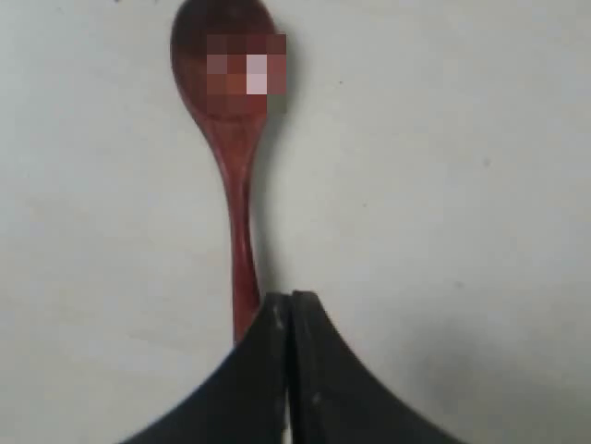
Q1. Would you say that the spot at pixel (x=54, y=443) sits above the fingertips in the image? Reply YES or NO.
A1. NO

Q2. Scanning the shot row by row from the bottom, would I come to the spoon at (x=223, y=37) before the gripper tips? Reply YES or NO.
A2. NO

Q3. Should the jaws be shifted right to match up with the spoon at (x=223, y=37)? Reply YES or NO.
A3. NO

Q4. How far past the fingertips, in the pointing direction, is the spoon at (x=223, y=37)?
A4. about 75 mm

